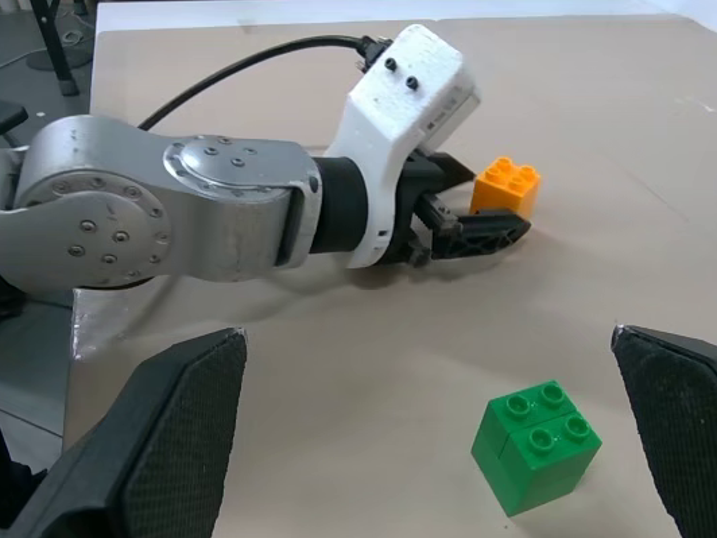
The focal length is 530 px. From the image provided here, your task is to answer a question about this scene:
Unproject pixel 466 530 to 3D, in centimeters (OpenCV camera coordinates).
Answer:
(4.1, 9.9, 19.6)

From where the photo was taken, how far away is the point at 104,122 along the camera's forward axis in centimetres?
21.0

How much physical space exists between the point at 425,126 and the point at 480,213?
0.261 feet

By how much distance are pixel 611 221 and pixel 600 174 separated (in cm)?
6.6

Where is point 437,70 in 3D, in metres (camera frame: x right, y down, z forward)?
(0.035, -0.088, 0.238)

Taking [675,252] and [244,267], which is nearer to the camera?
[244,267]

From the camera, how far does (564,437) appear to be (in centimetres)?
19.2

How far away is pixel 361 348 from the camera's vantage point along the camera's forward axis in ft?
0.860

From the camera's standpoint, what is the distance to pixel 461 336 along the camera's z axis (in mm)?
272

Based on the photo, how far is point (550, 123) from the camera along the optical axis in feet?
1.580

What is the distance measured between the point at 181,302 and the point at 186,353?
0.699ft

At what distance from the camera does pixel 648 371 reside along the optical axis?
0.087 metres

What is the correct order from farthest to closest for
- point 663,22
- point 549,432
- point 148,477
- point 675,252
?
point 663,22 > point 675,252 > point 549,432 > point 148,477

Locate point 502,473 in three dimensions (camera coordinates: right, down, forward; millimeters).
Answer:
(56, 80, 201)

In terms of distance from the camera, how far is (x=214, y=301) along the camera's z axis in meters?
0.286

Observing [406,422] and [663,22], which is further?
[663,22]

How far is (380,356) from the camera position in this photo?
259 millimetres

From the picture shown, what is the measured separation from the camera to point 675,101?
544mm

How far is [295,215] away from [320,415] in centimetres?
8.9

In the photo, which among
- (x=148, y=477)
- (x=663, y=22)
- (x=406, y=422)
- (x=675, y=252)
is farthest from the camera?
(x=663, y=22)

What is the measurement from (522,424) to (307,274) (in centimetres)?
15.1

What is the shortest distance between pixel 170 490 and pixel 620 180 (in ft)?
1.396

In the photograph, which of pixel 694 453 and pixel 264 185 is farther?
pixel 264 185
